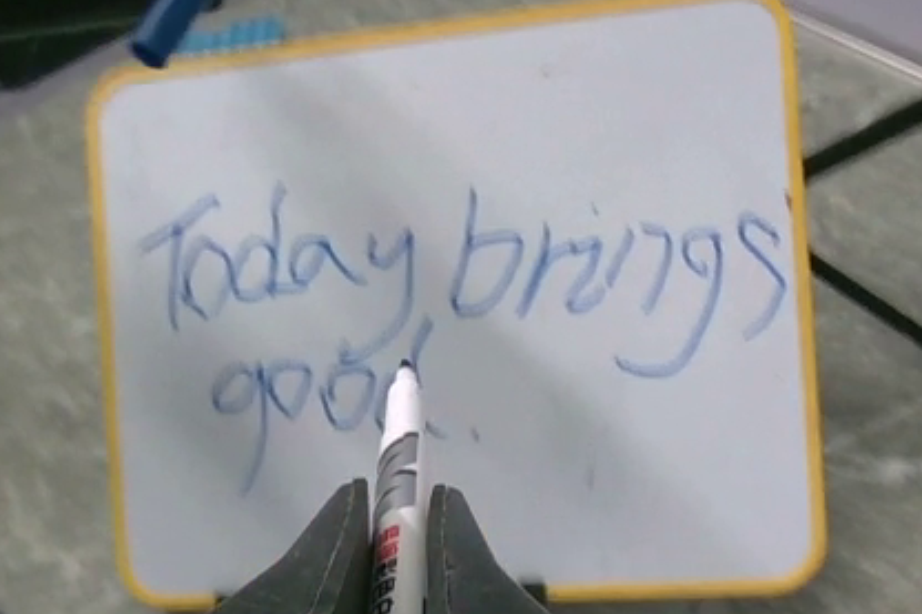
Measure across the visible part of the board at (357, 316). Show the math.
Physical size ≈ 34.9 cm
Edge pixels: (100, 334), (808, 285)
Apparent size = √((808 − 100)² + (334 − 285)²) = 710 px
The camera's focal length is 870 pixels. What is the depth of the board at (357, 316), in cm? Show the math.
Distance = focal length × physical size / apparent size = 870 × 34.9 / 710 = 42.8 cm
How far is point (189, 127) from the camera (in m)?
0.45
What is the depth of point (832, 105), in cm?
63.5
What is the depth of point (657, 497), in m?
0.41
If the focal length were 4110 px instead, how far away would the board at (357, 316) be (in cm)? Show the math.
Distance = focal length × physical size / apparent size = 4110 × 34.9 / 710 = 202.0 cm
